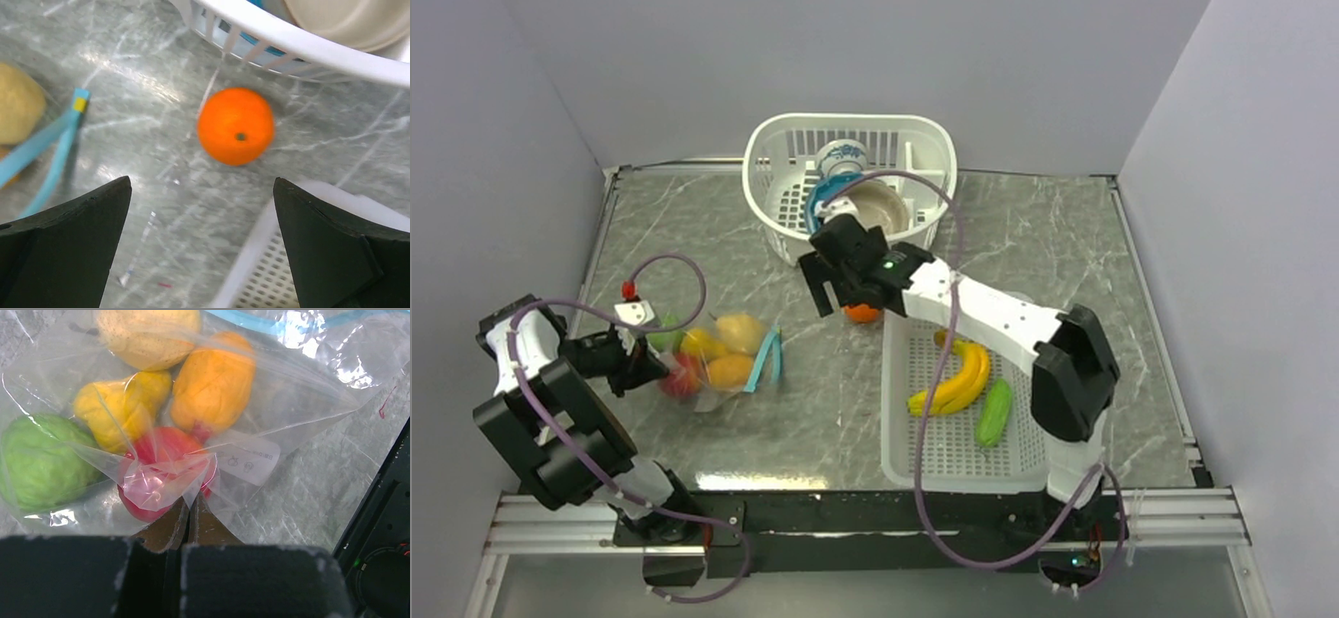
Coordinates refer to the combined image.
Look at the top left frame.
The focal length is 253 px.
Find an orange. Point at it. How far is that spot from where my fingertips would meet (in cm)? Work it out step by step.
Where the fingertips would meet: at (201, 184), depth ~ 14.9 cm
Orange: at (236, 126), depth ~ 23.0 cm
Ahead = object depth - fingertip depth = 23.0 - 14.9 = 8.1 cm
Right of the fingertips ~ 2.9 cm
Down from the fingertips ~ -4.3 cm
Total distance = sqrt(ahead**2 + right**2 + down**2) = sqrt(8.1**2 + 2.9**2 + (-4.3)**2) = 9.6 cm
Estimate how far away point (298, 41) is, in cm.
12.8
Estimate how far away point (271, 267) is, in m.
0.312
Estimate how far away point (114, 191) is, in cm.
12.5
